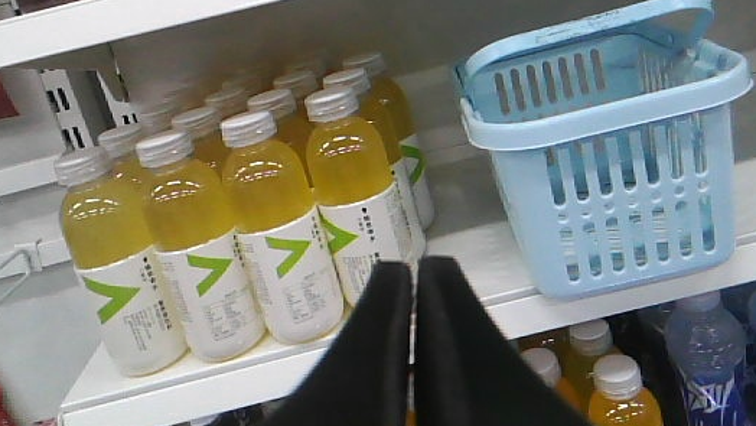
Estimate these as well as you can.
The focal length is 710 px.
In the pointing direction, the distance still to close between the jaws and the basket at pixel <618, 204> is 34.5 centimeters.
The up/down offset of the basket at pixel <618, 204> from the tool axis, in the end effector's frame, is 16.0 centimeters down.
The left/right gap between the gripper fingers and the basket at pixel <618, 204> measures 15.0 centimeters to the right.
